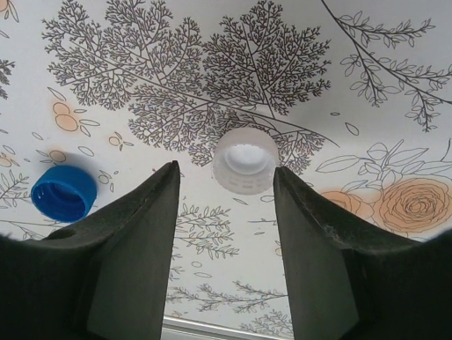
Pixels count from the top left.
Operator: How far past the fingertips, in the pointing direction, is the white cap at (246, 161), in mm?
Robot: Looks like 11 mm.
